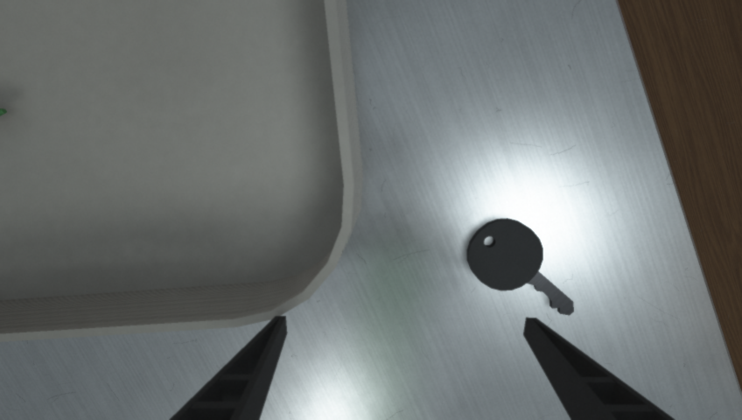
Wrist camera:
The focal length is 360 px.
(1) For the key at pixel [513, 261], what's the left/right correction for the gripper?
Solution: Right: 0.041 meters
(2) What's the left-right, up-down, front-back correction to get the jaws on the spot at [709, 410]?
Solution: Right: 0.120 meters, down: 0.052 meters and forward: 0.020 meters
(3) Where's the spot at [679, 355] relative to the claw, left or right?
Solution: Right
